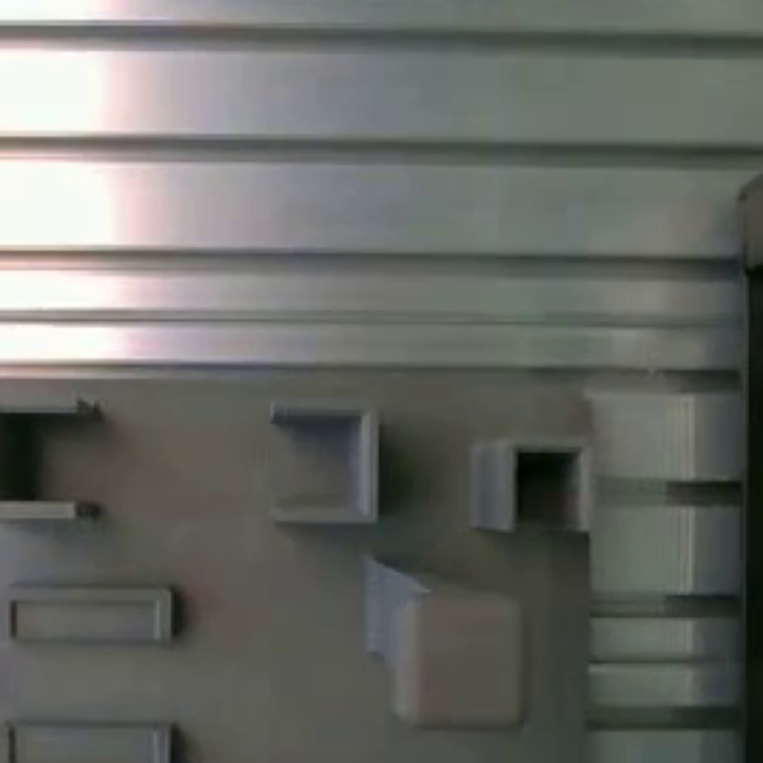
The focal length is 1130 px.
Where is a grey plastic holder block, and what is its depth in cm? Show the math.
Location: (46, 613)
Opposite edges: (7, 614), (172, 614)
Apparent span = 172 - 7 = 165 px
True span: about 5.6 cm
Distance = focal length * true span / apparent span = 1130 * 5.6 / 165 = 38.4 cm
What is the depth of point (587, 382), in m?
0.396
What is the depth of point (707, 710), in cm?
39.6
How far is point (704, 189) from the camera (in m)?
0.395
